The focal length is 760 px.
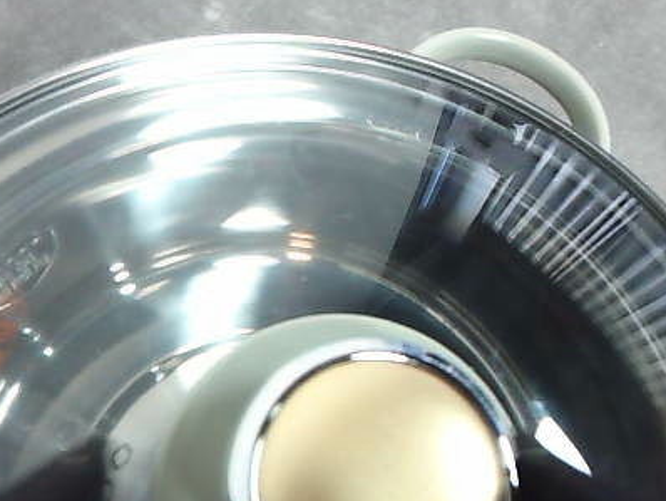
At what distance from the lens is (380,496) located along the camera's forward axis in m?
0.111

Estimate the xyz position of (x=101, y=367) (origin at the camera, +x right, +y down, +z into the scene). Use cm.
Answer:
(-6.4, 3.2, 20.6)

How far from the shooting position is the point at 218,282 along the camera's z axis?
0.218 metres

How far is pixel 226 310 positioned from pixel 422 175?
69 mm

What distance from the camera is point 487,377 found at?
0.247m

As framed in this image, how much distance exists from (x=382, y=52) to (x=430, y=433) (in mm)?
128

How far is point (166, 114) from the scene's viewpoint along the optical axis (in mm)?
203

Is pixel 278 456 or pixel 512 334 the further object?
pixel 512 334

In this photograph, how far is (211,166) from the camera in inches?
8.31

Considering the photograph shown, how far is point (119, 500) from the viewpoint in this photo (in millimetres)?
138

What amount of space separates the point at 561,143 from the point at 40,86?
5.42 inches

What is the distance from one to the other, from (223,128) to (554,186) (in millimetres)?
93

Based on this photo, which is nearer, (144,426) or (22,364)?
(144,426)

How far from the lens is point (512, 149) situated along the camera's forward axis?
21.6 cm

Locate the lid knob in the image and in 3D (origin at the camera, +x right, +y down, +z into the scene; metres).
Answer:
(382, 488), at (0.007, 0.036, 0.112)

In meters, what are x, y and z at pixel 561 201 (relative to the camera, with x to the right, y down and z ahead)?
(0.063, -0.013, 0.216)

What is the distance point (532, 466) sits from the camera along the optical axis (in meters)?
0.117

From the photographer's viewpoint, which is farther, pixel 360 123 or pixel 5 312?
pixel 360 123
